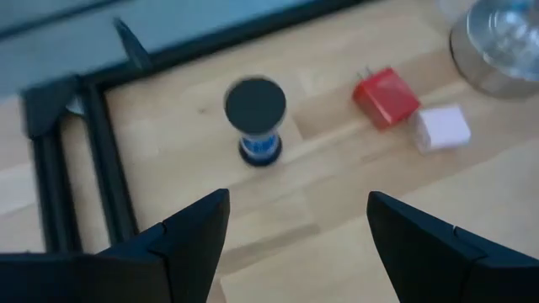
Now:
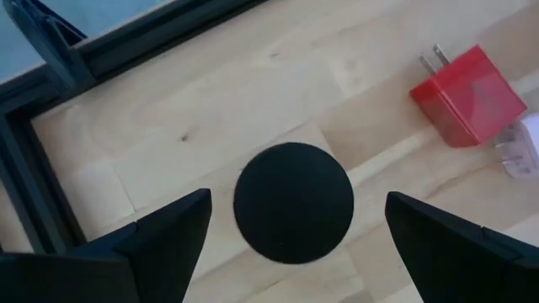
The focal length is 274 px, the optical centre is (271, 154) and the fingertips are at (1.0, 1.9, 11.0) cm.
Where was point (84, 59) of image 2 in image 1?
[149, 58]
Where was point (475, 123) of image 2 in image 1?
[388, 111]
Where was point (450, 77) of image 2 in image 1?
[372, 82]
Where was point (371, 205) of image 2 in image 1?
[324, 165]
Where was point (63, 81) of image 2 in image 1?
[136, 67]
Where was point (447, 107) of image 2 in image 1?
[371, 99]
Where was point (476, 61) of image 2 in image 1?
[388, 74]
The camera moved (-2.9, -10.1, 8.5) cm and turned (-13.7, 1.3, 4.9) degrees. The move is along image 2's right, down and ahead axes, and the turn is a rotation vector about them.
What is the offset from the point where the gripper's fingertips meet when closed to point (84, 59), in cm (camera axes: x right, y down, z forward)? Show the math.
In image 1: (149, 58)
Lens distortion: small
With the camera's turn undone = (149, 58) rotated by (13.7, -1.3, -4.9) degrees = (114, -12)
Parallax in y = -12 − 59 = -71 px
Pixels from centre = -12 − 154 = -166 px
Depth = (focal length × move down − pixels from centre × move ahead) / parallax = (274 × (-10.1) − (-166) × 8.5) / (-71) = (-2767.4 − (-1411)) / (-71) = -1356.4 / (-71) = 19.1 cm
Right of the camera ≈ -13.2 cm
Down from the camera ≈ -6.8 cm
Offset = (right, down, depth) − fingertips = (-13.2, -6.8, 19.1) − (1.0, 1.9, 11.0) = (-14.2, -8.7, 8.1) cm
Between the fingers? no
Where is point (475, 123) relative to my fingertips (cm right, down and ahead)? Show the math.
In image 1: (388, 111)
Lens distortion: small
With the camera's turn undone = (388, 111) rotated by (13.7, -1.3, -4.9) degrees = (382, 30)
Parallax in x = 382 − 475 = -93 px
Pixels from centre = 382 − 271 = 111 px
Depth = (focal length × move right − pixels from centre × move ahead) / parallax = (274 × (-2.9) − 111 × 8.5) / (-93) = (-794.6 − 943.5) / (-93) = -1738.1 / (-93) = 18.7 cm
Right of the camera ≈ 14.1 cm
Down from the camera ≈ -2.2 cm
Offset = (right, down, depth) − fingertips = (14.1, -2.2, 18.7) − (1.0, 1.9, 11.0) = (13.1, -4.1, 7.7) cm
Between the fingers? no
